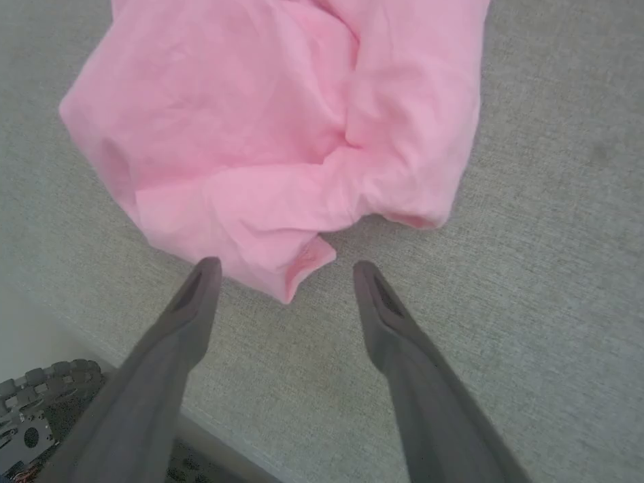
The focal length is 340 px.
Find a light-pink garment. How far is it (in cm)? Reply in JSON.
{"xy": [269, 111], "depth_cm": 13.9}
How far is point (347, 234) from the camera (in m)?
0.17
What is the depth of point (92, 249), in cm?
21.7
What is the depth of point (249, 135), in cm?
14.5
